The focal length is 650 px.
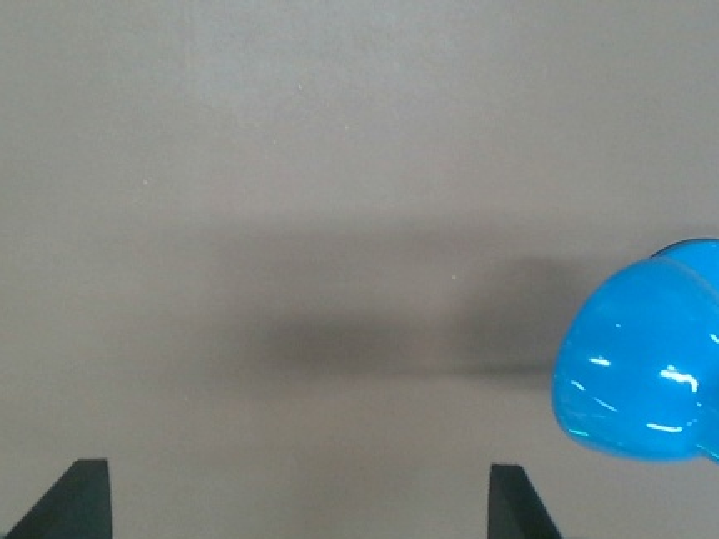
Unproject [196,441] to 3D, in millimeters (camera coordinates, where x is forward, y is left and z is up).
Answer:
(579, 146, -153)

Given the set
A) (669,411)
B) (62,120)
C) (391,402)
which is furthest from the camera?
(391,402)

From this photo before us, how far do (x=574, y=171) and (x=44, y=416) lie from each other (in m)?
0.50

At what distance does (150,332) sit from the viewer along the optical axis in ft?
1.82

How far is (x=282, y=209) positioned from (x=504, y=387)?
0.817 ft

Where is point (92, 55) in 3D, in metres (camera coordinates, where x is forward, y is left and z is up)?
(0.498, 0.211, 0.169)

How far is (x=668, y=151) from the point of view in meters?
0.53

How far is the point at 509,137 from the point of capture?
0.52 m

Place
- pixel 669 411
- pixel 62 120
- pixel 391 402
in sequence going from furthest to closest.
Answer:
pixel 391 402, pixel 62 120, pixel 669 411

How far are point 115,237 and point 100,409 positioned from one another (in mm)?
156

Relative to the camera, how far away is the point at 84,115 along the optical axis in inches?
20.04

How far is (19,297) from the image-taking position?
543 millimetres

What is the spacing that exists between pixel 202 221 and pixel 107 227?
8.0cm

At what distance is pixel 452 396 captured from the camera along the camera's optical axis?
57.6cm

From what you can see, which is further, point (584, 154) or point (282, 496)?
point (282, 496)

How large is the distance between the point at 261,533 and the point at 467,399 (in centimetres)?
22.8

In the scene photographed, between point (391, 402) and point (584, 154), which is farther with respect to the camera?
point (391, 402)

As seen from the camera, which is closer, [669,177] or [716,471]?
[669,177]

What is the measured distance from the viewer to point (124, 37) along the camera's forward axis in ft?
1.62

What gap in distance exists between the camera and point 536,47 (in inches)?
19.94

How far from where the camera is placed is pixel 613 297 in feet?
1.12

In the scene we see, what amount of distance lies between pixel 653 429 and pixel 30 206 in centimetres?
48.1

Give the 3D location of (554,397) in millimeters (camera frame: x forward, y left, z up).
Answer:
(352, -105, -69)
